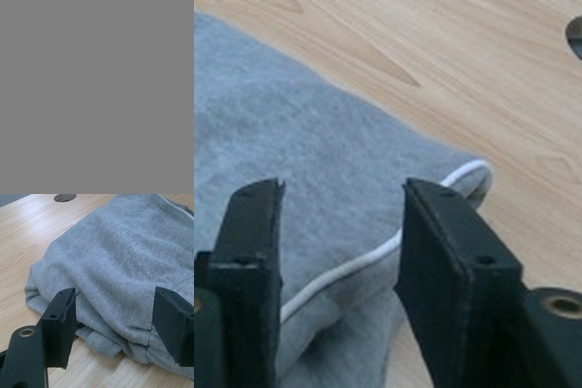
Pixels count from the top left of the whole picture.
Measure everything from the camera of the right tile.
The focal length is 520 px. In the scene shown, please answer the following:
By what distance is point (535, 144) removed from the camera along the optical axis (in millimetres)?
254

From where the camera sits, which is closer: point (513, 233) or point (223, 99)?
point (223, 99)

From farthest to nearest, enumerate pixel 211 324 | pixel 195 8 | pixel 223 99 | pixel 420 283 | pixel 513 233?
pixel 195 8, pixel 513 233, pixel 223 99, pixel 420 283, pixel 211 324

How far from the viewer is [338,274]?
102mm

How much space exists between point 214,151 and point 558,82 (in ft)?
0.645

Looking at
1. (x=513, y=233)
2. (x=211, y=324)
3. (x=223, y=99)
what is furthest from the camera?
(x=513, y=233)

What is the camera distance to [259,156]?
0.480ft

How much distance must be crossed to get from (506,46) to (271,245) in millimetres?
239

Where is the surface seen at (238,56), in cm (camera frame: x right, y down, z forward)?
(-5.4, -5.0, 18.1)

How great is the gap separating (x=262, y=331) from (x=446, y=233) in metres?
0.033

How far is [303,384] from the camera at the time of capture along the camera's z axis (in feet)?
0.325

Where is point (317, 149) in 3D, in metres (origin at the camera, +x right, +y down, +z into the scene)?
(-0.021, -0.013, 0.152)

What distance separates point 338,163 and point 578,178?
14.1 centimetres

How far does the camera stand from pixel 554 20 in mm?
307

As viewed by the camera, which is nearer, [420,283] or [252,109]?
[420,283]

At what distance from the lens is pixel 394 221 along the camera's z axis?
0.127 m

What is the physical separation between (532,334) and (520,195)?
0.566 feet

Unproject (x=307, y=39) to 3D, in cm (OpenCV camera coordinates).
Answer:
(-4.0, -7.6, 25.4)

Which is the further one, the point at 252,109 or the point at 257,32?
the point at 257,32

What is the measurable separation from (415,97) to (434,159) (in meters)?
0.094

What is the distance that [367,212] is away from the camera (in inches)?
5.13

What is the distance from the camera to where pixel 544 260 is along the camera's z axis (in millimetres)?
222

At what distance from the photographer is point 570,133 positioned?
10.38 inches
